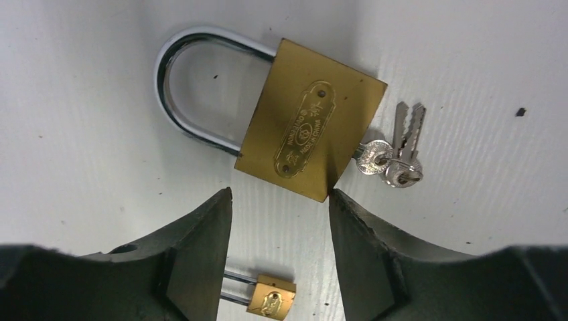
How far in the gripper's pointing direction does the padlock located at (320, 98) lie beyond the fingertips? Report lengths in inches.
approx. 0.8 in
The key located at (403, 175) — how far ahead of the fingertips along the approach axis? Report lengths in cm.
approx. 1.0 cm
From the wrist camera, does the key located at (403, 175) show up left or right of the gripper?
right
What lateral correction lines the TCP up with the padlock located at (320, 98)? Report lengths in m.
right 0.018 m
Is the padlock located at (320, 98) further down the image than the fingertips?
no
